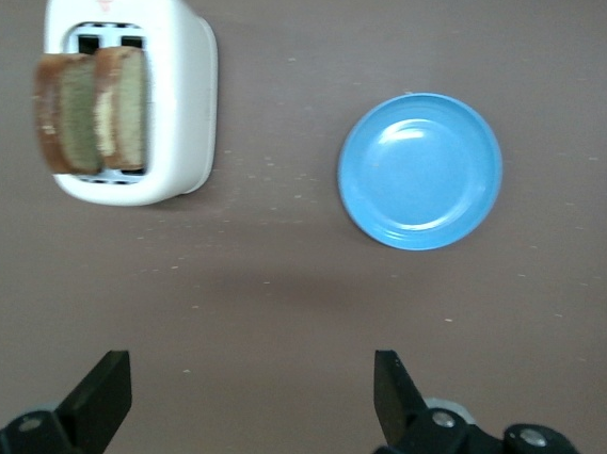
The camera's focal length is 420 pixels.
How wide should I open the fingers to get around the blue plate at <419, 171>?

8.0 in

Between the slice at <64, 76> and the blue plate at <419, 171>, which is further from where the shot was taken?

the blue plate

